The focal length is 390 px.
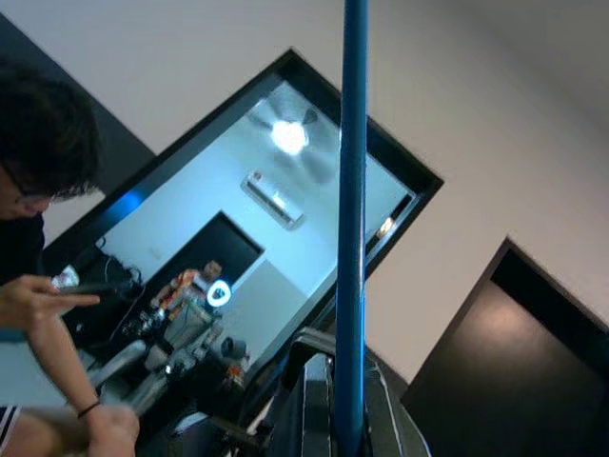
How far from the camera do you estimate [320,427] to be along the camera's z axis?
2.80 inches

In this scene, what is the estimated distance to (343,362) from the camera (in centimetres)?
7.4

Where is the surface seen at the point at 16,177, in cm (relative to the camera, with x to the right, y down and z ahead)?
(-42.5, -7.3, 56.2)

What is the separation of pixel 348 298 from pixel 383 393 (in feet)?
0.07

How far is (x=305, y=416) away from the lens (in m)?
0.07

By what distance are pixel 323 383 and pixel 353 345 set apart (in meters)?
0.01

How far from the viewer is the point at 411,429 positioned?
7.2 centimetres

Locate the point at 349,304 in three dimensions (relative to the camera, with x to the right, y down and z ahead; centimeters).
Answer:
(0.9, 1.6, 8.0)

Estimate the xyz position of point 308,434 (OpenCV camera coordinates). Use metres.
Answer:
(0.000, 0.037, 0.069)

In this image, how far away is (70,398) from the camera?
80.6 cm

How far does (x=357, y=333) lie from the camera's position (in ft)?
0.27

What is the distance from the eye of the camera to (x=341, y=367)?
0.07 meters

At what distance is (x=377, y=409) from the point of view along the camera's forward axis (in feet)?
0.25

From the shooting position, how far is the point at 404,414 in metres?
0.08
